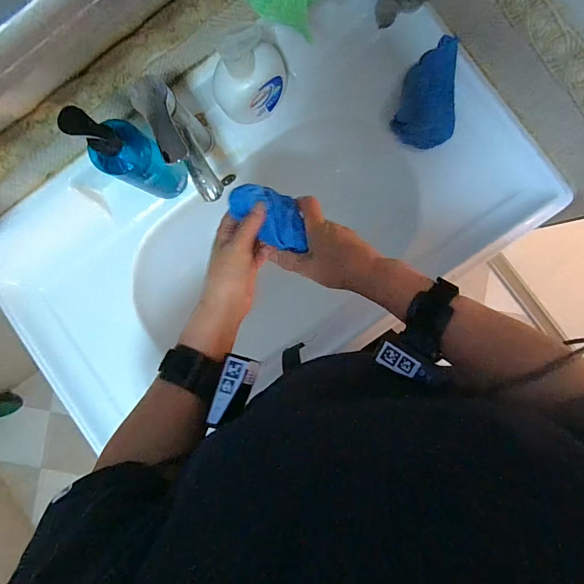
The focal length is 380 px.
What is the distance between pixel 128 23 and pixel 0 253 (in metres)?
0.392

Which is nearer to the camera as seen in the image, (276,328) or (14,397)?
(276,328)

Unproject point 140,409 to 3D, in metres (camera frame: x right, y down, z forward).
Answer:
(-0.142, 0.110, 0.370)

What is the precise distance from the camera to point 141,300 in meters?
0.622

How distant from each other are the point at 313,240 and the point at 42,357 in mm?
498

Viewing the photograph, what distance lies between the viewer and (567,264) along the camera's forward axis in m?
1.571

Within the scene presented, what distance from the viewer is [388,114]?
1.866 ft

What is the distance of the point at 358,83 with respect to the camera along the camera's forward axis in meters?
0.568

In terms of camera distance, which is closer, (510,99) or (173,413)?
(173,413)

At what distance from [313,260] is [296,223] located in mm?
60

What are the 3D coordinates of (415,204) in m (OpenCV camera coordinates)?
(0.192, -0.137, 0.575)

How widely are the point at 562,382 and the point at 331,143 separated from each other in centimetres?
46.0

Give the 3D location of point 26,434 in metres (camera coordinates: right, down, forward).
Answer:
(-1.037, 0.553, 1.562)

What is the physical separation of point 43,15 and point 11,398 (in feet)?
5.577

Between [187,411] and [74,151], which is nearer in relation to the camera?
[187,411]

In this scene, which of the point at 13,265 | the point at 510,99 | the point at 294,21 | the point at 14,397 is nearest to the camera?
the point at 294,21

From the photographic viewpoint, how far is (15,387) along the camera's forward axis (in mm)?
1526

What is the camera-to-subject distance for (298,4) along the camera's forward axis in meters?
0.330

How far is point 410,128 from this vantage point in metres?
0.562

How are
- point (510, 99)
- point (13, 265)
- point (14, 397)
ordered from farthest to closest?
point (14, 397) > point (13, 265) > point (510, 99)

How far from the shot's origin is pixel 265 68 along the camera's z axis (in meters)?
0.486

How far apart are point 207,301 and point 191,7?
1.133 ft

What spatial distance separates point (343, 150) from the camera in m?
0.596
